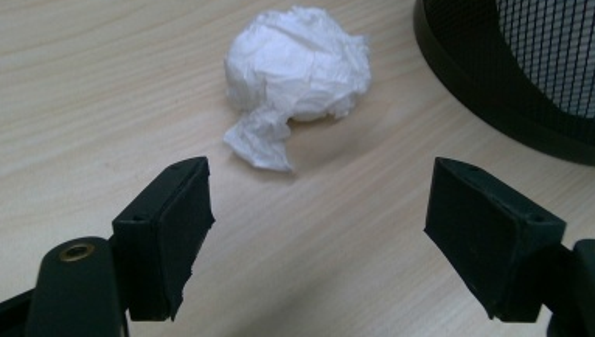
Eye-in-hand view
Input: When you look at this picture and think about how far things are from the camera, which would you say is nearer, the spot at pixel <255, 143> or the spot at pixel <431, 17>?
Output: The spot at pixel <255, 143>.
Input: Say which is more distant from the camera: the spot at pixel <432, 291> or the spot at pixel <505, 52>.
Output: The spot at pixel <505, 52>.
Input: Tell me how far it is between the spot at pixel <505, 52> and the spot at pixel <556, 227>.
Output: 0.132 meters.
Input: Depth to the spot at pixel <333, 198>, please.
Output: 0.159 meters.
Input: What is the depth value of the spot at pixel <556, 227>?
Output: 0.065 meters.
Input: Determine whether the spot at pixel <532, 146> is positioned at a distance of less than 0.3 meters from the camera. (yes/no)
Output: Yes.
